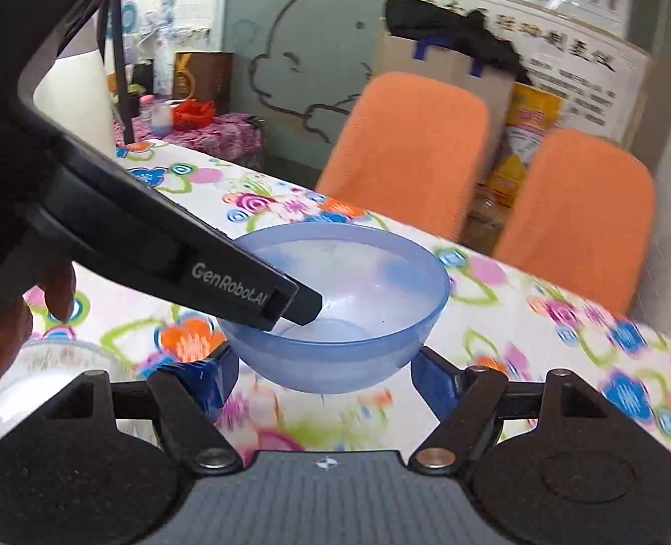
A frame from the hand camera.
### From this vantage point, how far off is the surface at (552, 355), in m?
0.334 metres.

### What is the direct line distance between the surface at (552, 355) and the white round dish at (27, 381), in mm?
468 millimetres.

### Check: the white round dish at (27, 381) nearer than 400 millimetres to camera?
Yes.

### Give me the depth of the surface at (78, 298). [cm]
30.3 centimetres.

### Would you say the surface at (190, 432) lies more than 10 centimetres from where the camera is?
No.

